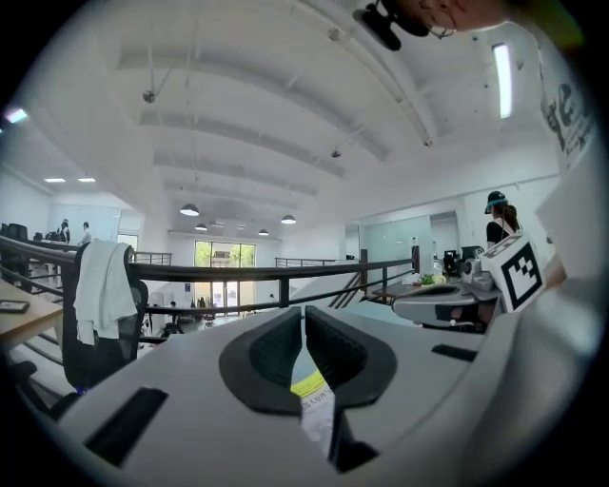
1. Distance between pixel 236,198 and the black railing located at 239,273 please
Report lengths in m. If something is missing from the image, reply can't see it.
5.24 m.
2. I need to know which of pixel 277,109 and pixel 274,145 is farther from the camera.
Pixel 274,145.
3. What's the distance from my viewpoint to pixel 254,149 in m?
3.31 m.
